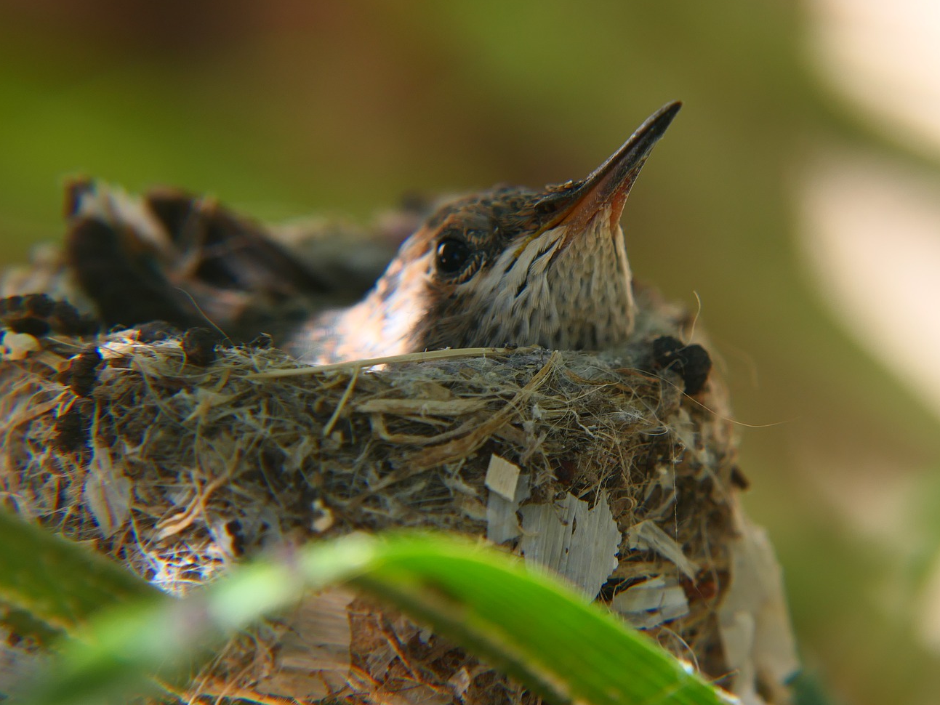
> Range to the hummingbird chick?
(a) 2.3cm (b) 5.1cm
(b) 5.1cm
